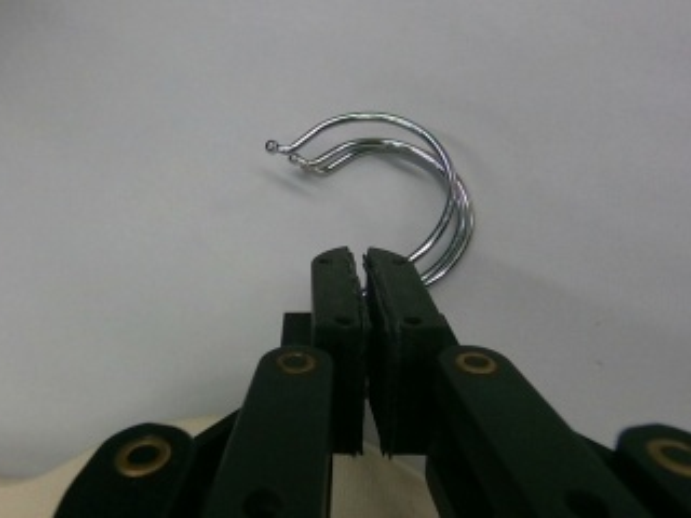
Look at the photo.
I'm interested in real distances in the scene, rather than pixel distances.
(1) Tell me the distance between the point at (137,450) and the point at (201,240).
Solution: about 9.3cm
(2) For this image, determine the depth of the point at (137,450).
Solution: about 5.3cm
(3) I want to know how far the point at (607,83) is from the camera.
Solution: about 13.8cm
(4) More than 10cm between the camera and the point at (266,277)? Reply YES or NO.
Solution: YES
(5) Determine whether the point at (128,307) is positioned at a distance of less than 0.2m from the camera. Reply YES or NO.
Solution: YES
